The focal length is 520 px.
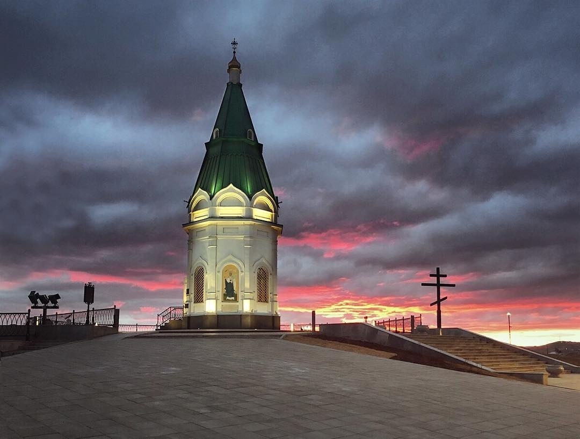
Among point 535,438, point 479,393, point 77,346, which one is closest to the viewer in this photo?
point 535,438

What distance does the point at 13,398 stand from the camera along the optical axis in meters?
10.9

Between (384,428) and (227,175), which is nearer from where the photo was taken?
(384,428)

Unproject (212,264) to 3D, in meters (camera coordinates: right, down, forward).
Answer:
(-5.43, 3.16, 36.72)

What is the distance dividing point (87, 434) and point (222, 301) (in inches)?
1124

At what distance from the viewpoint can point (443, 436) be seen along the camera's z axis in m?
9.17

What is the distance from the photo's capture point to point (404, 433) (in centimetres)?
924

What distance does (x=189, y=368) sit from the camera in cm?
1506

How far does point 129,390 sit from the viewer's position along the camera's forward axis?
11.6m

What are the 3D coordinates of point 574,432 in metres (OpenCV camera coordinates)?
(5.51, 4.13, 10.15)

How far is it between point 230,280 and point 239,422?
28171 mm

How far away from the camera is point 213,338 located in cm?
2627

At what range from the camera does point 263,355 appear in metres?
19.0

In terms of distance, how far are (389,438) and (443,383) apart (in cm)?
733

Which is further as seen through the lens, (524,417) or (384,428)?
(524,417)

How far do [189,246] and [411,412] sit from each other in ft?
97.1

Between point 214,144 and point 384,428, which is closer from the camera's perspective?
point 384,428

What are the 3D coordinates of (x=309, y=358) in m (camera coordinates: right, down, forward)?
(0.69, 5.02, 18.98)

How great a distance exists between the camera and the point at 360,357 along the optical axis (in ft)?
66.7

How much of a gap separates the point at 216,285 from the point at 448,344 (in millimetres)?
16608

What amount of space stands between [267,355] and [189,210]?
22.3m

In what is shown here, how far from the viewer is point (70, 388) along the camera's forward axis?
11906 mm

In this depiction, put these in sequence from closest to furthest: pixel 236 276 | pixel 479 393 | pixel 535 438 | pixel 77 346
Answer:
pixel 535 438 < pixel 479 393 < pixel 77 346 < pixel 236 276
